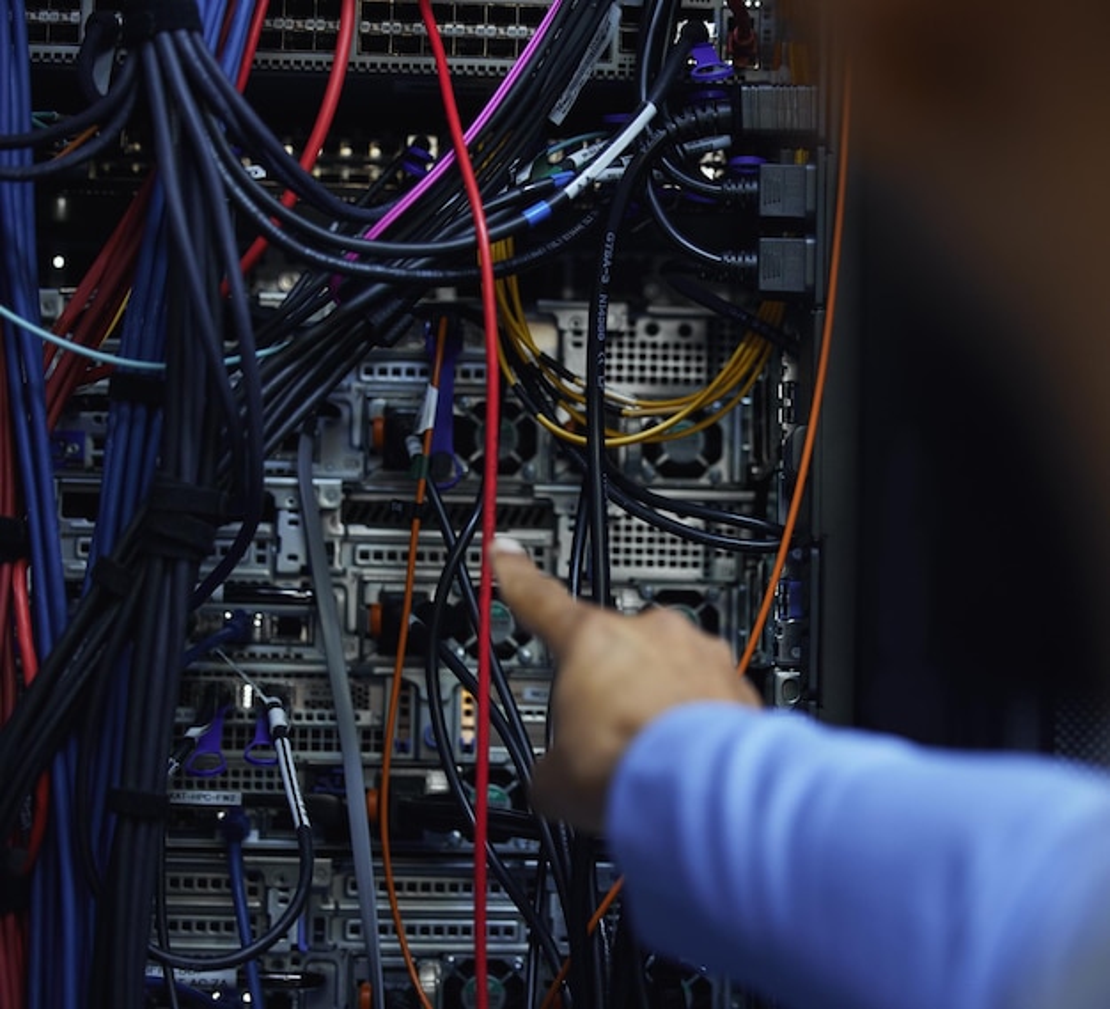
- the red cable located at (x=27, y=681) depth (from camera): 0.813 m
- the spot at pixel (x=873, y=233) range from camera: 0.845 m
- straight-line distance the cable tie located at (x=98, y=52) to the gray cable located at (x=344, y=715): 0.369 m
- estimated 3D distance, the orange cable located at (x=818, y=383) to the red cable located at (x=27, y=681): 0.411 m
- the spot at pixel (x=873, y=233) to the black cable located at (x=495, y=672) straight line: 0.304 m
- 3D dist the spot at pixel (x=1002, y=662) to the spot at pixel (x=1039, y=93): 0.280 m
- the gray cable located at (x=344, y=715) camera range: 0.931 m
